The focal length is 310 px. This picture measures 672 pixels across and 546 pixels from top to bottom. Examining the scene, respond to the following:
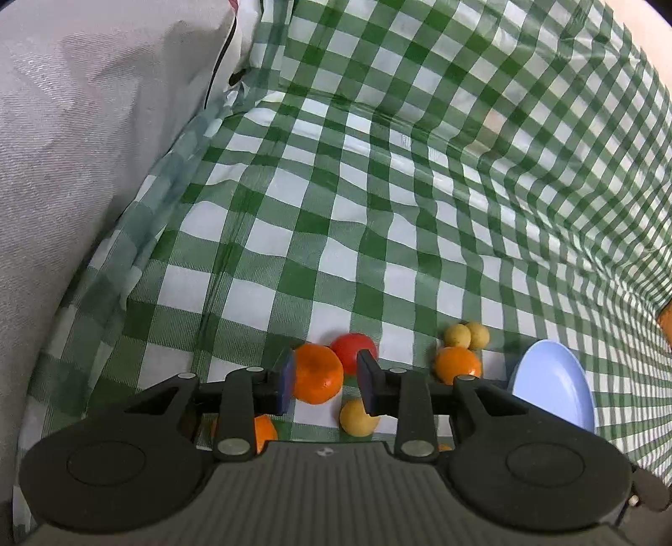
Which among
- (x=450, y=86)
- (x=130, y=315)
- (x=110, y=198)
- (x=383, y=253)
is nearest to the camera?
(x=110, y=198)

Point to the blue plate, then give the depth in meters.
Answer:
(555,387), 0.284 meters

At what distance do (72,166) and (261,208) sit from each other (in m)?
0.159

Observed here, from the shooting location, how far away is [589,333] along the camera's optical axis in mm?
367

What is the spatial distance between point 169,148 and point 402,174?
0.258m

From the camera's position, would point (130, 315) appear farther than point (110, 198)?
Yes

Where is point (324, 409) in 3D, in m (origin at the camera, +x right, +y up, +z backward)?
(-0.002, -0.087, -0.198)

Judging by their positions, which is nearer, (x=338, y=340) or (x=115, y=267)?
(x=115, y=267)

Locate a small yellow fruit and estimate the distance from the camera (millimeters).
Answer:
(355, 418), 187 millimeters

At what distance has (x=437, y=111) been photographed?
0.373 meters

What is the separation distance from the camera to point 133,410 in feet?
0.224

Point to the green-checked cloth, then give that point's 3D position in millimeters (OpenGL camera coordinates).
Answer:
(378, 189), at (55, 98, -324)

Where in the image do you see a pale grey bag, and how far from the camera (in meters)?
(84, 147), 0.117 meters

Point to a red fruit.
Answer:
(355, 351)

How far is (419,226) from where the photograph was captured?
0.318 metres

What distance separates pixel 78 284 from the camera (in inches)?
5.44

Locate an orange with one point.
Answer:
(317, 374)

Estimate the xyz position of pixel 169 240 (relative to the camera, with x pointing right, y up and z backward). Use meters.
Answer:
(-0.116, 0.029, -0.208)

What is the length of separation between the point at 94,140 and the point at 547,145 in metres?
0.569

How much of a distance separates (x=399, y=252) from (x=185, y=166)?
20.9cm

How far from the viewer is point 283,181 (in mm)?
273

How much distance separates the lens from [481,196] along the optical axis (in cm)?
39.6

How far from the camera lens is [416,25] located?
0.282m
